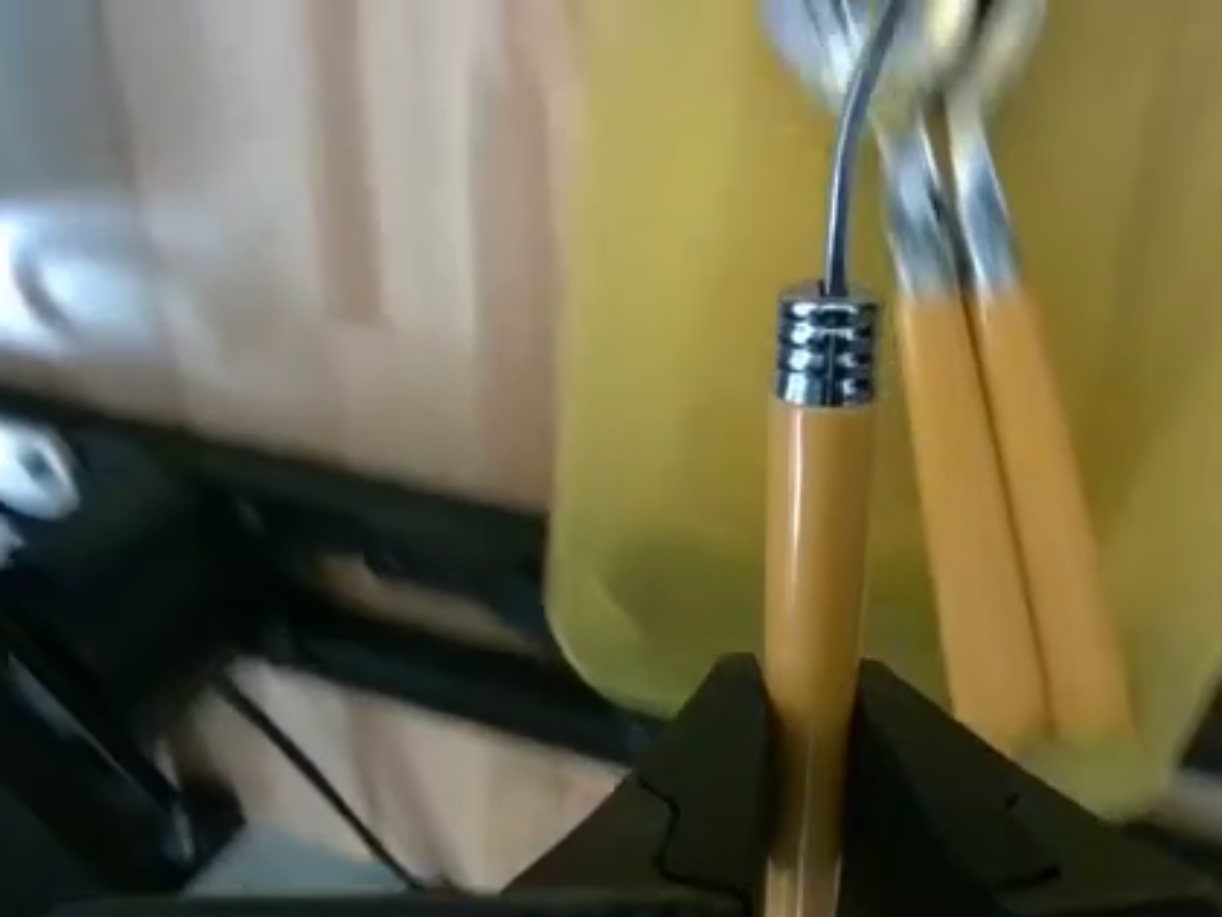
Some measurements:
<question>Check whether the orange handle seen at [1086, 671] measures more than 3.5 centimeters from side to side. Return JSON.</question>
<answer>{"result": false}</answer>
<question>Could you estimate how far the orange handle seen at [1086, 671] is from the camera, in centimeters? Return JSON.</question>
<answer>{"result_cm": 19.1}</answer>
